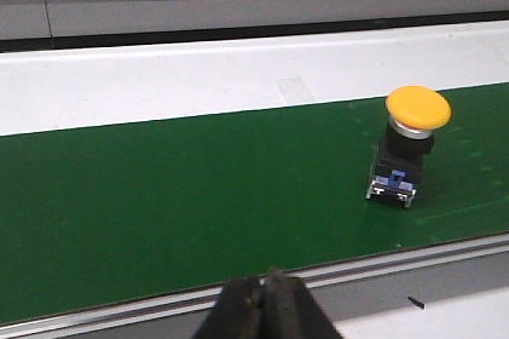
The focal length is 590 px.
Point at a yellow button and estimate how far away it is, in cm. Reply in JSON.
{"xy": [418, 107], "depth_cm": 35.5}
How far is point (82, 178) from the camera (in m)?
0.385
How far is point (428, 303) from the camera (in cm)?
42.9
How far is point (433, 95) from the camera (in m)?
0.364
